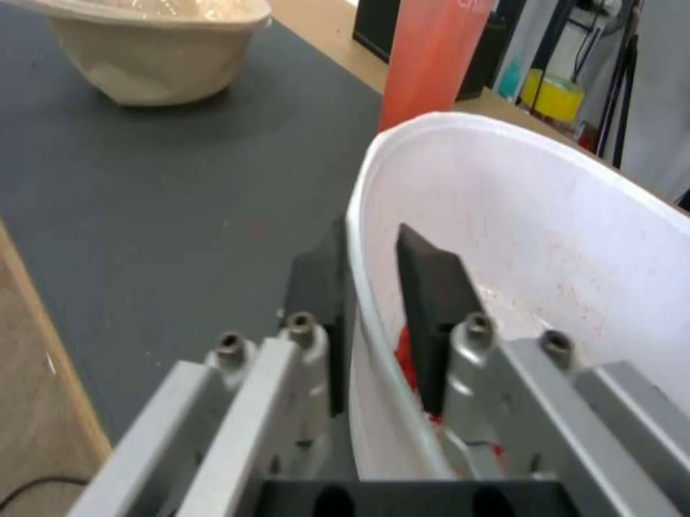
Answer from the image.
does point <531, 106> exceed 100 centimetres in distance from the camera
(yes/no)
no
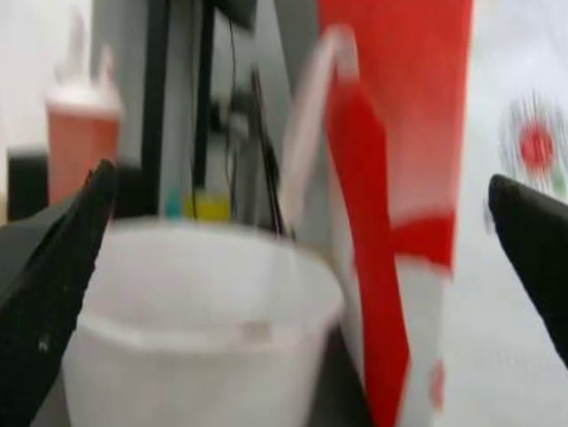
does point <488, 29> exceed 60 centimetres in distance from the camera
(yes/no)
no
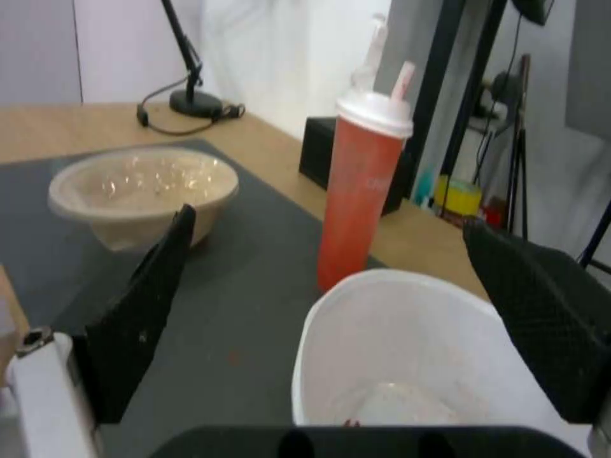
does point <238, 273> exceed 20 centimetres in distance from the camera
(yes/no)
yes
